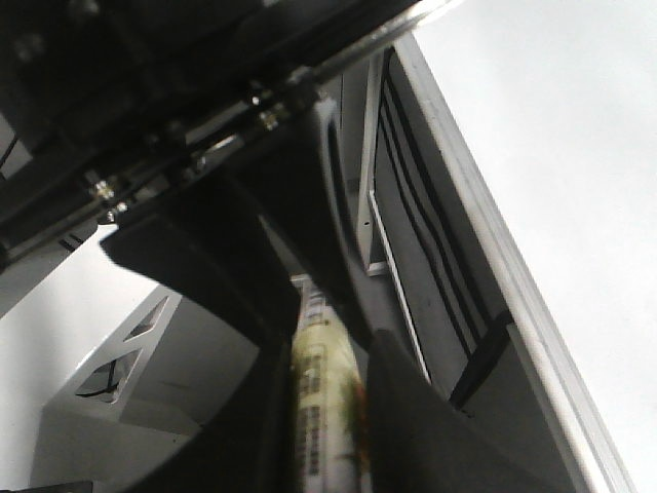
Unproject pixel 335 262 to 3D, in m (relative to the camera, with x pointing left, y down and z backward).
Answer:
(-0.001, 0.006, -0.115)

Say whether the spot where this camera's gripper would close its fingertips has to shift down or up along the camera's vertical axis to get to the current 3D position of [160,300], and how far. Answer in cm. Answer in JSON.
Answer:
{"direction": "down", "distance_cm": 2.9}

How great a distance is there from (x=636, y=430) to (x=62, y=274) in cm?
46.4

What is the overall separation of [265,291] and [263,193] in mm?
35

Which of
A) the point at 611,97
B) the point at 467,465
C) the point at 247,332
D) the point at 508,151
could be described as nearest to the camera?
the point at 467,465

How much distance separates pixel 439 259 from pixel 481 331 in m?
0.102

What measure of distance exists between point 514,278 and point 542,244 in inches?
1.06

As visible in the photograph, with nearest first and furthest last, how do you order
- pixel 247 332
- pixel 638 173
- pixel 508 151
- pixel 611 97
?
pixel 247 332 → pixel 638 173 → pixel 611 97 → pixel 508 151

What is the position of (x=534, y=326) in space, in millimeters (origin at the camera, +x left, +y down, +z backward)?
(-114, 51, -286)

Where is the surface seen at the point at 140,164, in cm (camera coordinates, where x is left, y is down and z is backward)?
(4.1, -1.5, -10.7)

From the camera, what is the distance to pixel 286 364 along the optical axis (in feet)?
0.319

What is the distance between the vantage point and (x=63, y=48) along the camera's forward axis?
0.282 ft

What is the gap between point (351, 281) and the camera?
118 mm

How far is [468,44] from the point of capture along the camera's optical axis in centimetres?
40.3

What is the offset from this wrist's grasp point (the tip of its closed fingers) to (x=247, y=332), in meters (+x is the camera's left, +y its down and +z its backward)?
(0.022, -0.008, -0.008)

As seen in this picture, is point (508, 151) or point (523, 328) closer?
point (523, 328)

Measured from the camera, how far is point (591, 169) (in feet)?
0.994

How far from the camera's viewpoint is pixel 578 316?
277 mm

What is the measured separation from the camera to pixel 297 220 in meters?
0.107

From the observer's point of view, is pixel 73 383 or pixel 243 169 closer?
pixel 243 169

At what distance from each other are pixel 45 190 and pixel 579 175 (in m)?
0.288

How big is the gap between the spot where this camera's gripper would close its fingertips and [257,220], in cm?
4.6

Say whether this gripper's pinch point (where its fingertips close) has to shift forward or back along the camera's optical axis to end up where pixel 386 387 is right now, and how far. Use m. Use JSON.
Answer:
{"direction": "back", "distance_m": 0.029}

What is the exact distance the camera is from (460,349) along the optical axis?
54.4cm

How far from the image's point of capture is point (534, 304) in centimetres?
29.1

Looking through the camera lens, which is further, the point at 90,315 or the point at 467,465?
the point at 90,315
